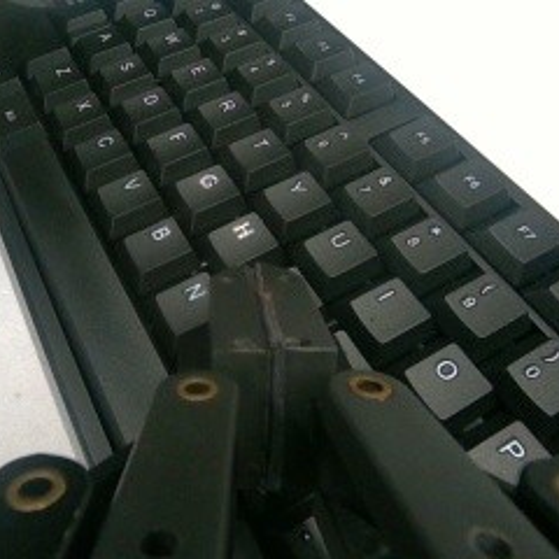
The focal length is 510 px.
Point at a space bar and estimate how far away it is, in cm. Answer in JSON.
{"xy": [119, 364], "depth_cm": 11.3}
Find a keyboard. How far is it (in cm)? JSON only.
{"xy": [199, 143], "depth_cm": 14.4}
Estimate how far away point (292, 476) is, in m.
0.076
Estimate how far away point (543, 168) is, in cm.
16.2
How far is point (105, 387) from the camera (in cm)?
11.1
